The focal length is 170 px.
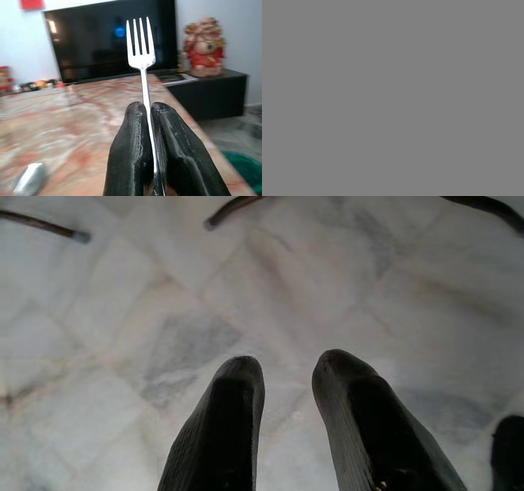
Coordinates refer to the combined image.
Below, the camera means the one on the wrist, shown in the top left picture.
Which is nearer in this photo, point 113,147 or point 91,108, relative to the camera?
point 113,147

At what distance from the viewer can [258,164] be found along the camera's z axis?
0.819 meters

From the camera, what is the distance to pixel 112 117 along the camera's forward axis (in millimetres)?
443

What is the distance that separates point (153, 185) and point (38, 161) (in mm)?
311

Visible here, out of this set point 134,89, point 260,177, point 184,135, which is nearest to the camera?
point 184,135

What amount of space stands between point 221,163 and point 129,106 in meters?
0.229

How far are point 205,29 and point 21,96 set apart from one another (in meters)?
1.357

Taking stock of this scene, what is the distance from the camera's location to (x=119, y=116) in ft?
1.451

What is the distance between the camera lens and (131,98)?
568 mm

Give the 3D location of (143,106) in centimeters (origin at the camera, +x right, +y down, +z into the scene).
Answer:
(0.7, 0.6, 9.2)

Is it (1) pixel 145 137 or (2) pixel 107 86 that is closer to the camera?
(1) pixel 145 137

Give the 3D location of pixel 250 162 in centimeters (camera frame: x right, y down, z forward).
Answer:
(62.2, 34.5, 85.4)

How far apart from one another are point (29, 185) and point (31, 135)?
215 millimetres

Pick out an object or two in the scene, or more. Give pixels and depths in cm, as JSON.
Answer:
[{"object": "fork", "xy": [141, 61], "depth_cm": 13.1}]

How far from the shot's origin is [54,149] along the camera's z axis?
0.337 meters

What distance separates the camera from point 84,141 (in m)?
0.350

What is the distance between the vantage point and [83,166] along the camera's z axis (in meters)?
0.277

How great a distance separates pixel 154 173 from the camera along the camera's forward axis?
75mm
